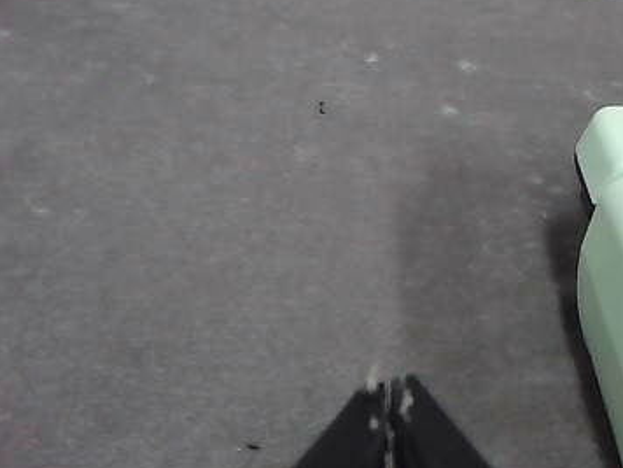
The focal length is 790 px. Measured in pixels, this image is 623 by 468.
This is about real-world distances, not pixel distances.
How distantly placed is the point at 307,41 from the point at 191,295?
272 millimetres

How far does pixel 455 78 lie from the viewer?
0.502 meters

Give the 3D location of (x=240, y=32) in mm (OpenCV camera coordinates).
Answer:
(-48, -137, 544)

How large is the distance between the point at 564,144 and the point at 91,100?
0.262 metres

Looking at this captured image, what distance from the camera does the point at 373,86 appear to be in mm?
483

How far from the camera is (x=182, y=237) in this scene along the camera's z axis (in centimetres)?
34.9

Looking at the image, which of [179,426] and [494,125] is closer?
[179,426]

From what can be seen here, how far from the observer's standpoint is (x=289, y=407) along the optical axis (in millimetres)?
273

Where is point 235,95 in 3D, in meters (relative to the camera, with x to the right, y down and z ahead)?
(-0.044, -0.080, 0.464)

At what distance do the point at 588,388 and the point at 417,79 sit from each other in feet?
0.871

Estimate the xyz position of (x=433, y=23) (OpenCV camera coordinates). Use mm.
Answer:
(90, -155, 578)

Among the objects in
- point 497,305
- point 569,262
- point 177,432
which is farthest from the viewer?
point 569,262

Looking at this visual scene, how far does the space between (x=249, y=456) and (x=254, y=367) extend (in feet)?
0.128

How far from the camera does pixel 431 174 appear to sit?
40.1 centimetres

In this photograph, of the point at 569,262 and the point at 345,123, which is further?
the point at 345,123

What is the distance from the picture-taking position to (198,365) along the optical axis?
288 millimetres

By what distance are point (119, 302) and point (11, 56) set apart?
0.795 feet

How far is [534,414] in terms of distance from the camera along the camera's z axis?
27.2 centimetres

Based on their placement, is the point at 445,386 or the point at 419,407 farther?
the point at 445,386

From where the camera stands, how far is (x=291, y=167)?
1.317ft

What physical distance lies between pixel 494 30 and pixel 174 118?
26.4 cm

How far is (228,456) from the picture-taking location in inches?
10.09

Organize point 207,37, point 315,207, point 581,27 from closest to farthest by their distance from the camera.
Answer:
point 315,207
point 207,37
point 581,27
